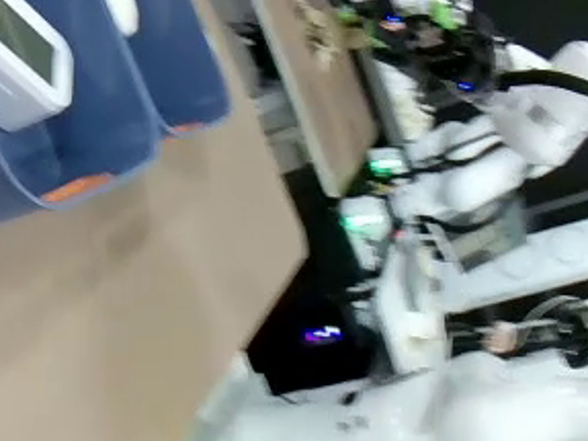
Tell me the distance from the viewpoint to the spot at (238, 437). Report lengths in meters. Answer in JSON. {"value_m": 0.977}
If I'm looking through this camera, how far away is the spot at (310, 212)? Report lengths in meters. Answer in JSON. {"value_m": 1.941}
How far does the spot at (89, 423) lie from the point of view of this shot? Report lengths in meters. Answer in JSON. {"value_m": 0.498}
Can you tell how far the spot at (334, 202) is from the camera? Report lengths in meters. Answer in JSON. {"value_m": 1.920}
I need the depth offset of the spot at (330, 183) relative to the spot at (68, 156), please. Report lengths in meters. Answer in JSON. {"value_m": 1.398}
Between the spot at (310, 212) and the spot at (238, 437), what's the distance? Report lengths in meters. Answer in JSON. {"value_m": 1.021}
please estimate depth for the spot at (195, 349)
Report lengths in meters. Answer in JSON. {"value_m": 0.686}
